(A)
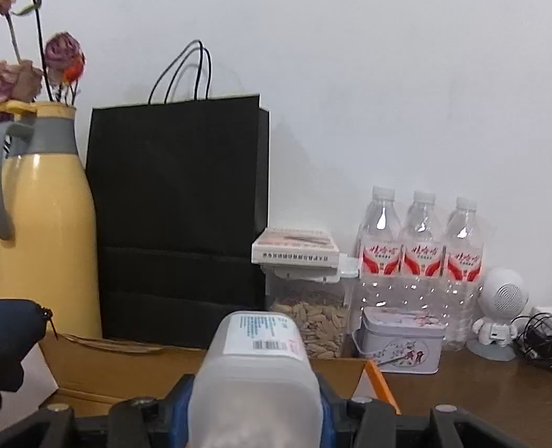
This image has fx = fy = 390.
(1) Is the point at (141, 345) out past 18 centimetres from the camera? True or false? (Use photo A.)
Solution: True.
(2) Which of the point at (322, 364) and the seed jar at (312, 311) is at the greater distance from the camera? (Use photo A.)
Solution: The seed jar at (312, 311).
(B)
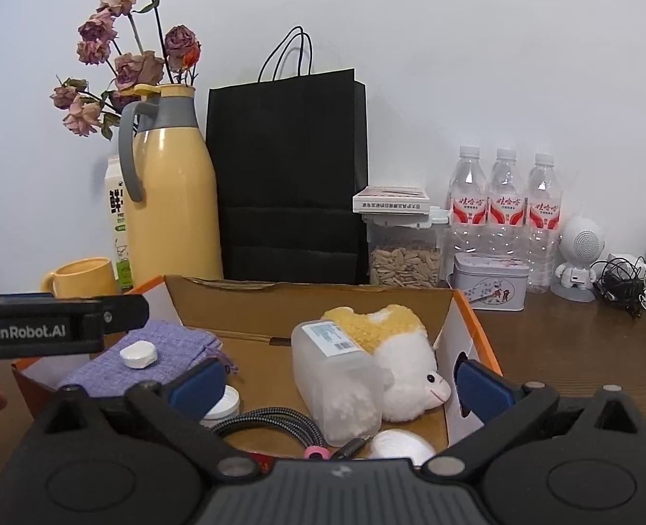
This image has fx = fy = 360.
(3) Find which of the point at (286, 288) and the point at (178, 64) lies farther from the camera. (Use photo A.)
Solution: The point at (178, 64).
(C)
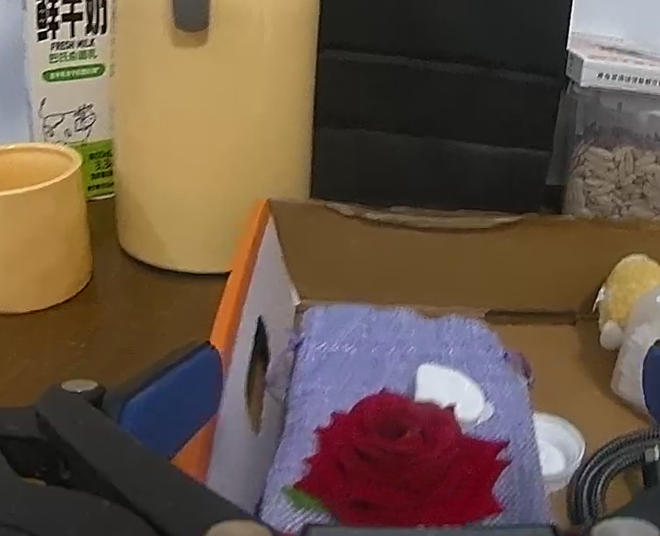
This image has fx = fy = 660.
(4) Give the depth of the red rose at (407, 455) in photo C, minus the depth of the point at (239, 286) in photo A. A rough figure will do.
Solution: -29 centimetres.
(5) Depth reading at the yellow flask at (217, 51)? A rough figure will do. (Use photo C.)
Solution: 36 centimetres.
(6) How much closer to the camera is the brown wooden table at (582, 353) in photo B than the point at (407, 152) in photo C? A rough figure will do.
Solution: 20 centimetres.
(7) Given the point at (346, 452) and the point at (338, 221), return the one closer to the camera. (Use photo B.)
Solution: The point at (346, 452).
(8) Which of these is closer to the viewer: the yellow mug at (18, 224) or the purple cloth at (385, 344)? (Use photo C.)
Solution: The purple cloth.
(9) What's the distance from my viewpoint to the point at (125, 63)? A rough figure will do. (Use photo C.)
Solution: 38 centimetres.
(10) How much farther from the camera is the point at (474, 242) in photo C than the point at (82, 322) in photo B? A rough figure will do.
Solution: 25 centimetres.
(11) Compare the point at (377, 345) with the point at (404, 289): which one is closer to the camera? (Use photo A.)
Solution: The point at (377, 345).
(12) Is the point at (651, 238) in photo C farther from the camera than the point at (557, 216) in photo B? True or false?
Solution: False.
